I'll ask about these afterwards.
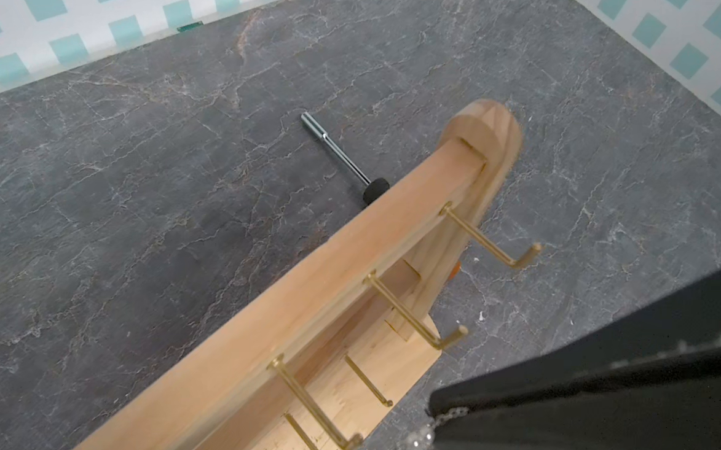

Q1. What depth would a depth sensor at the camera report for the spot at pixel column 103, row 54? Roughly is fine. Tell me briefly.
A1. Looks like 0.45 m.

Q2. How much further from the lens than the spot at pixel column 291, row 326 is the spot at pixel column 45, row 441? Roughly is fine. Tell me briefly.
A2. by 0.12 m

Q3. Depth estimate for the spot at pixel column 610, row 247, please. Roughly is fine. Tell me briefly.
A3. It's about 0.38 m away.

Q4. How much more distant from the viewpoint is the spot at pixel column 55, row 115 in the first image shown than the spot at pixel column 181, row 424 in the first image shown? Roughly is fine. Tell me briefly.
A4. Roughly 0.27 m.

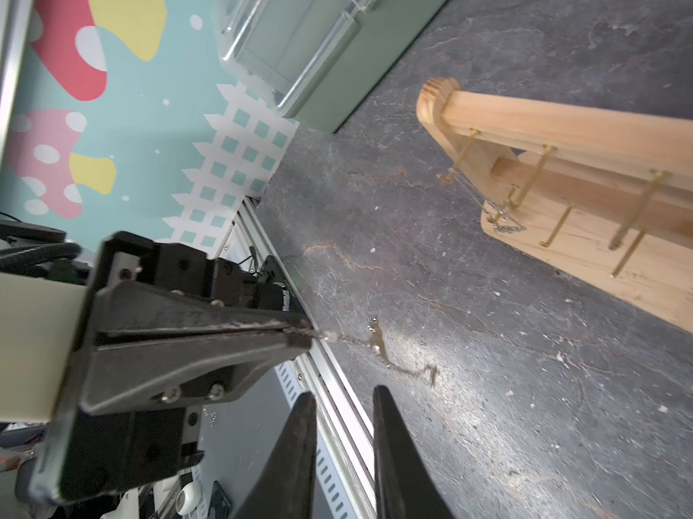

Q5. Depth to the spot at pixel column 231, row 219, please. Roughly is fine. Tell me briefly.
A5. 0.73 m.

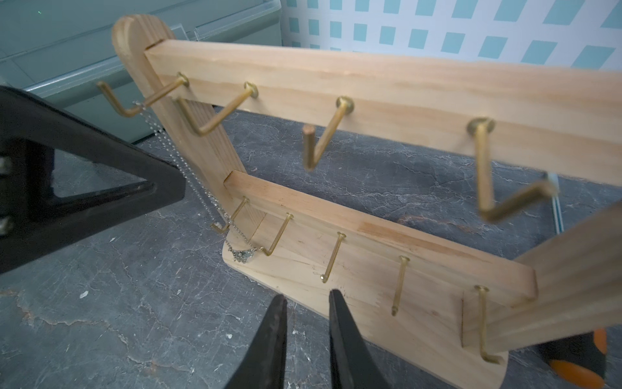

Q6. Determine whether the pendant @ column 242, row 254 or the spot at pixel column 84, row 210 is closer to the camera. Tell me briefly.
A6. Should be the spot at pixel column 84, row 210.

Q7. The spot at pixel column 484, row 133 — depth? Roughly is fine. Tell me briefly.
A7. 0.06 m or so.

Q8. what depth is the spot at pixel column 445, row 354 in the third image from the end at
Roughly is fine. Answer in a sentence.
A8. The camera is 0.30 m from the spot at pixel column 445, row 354 in the third image from the end.

